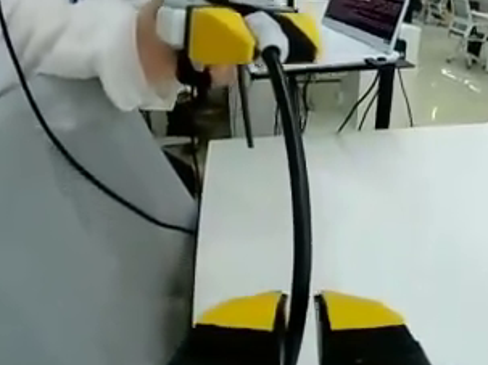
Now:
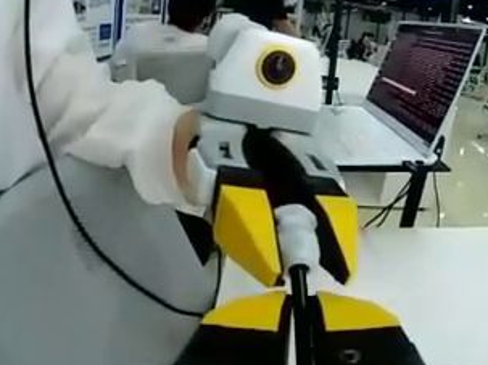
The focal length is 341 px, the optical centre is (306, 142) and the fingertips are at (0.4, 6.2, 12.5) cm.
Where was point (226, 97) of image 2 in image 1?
out of view
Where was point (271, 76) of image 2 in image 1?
out of view
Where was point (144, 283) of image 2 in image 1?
[123, 195]
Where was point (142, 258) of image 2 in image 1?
[120, 170]
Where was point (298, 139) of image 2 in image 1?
out of view
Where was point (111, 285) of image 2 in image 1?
[91, 199]
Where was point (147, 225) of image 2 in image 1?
[121, 138]
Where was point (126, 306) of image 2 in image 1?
[106, 221]
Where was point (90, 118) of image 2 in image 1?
[56, 34]
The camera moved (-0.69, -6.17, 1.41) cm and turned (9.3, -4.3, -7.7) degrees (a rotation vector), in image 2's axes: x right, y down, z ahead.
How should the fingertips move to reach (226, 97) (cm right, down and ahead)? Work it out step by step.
In image 1: out of view, so can't triangulate
Depth by eye ≈ 20.6 cm
Right of the camera ≈ -5.0 cm
Down from the camera ≈ -2.8 cm
From the fingertips = (right, down, depth) - fingertips = (-5.0, -2.8, 20.6) - (0.4, 6.2, 12.5) = (-5.4, -9.0, 8.1) cm
Between the fingers? no
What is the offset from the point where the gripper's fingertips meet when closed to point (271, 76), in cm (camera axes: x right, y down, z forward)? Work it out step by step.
In image 1: out of view, so can't triangulate
Depth by eye ≈ 20.9 cm
Right of the camera ≈ -2.2 cm
Down from the camera ≈ -4.2 cm
From the fingertips = (right, down, depth) - fingertips = (-2.2, -4.2, 20.9) - (0.4, 6.2, 12.5) = (-2.6, -10.4, 8.4) cm
Between the fingers? no
